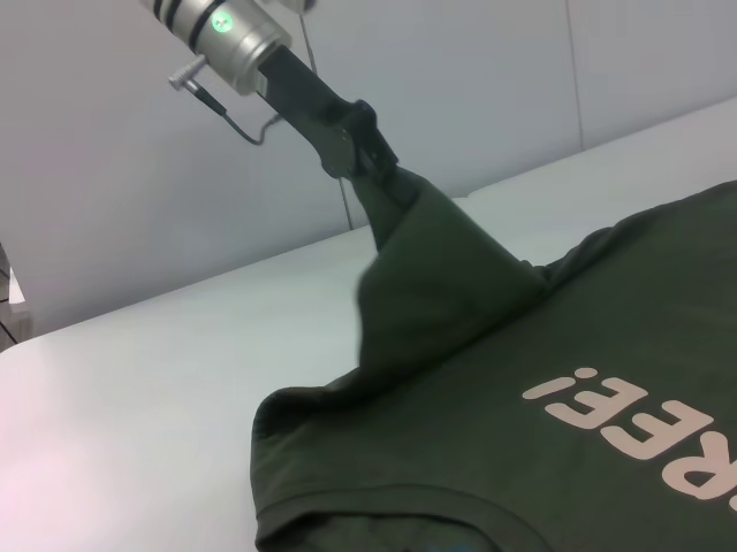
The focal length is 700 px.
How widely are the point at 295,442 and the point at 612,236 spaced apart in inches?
14.53

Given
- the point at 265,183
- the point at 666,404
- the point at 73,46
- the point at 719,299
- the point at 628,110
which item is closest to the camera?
the point at 666,404

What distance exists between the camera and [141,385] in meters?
0.584

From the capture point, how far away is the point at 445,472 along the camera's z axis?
1.231 ft

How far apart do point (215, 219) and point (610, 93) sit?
1.991ft

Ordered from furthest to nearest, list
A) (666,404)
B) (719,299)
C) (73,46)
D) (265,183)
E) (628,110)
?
1. (628,110)
2. (265,183)
3. (73,46)
4. (719,299)
5. (666,404)

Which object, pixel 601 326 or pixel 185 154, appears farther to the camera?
pixel 185 154

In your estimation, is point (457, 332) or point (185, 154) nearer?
point (457, 332)

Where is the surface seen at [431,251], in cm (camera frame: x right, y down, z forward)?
(4.0, -2.0, 50.4)

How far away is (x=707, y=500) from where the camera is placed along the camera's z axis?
0.315 m

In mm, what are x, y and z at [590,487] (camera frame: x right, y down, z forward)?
(104, 101, 340)

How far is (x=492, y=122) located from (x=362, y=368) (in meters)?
0.595

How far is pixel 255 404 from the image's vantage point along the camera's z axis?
0.509 meters

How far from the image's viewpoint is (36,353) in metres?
0.711

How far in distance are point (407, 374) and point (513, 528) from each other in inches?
6.96

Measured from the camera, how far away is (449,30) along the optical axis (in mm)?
920

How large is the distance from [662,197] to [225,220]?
1.656 feet

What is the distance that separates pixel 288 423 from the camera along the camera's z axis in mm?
456

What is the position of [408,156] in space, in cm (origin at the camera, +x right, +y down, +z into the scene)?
(4.4, -16.4, 94.0)

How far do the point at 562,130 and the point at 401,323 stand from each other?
0.636 metres

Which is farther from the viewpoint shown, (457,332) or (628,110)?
(628,110)

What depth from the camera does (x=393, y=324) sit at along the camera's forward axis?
49.5cm

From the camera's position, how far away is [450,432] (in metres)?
0.410
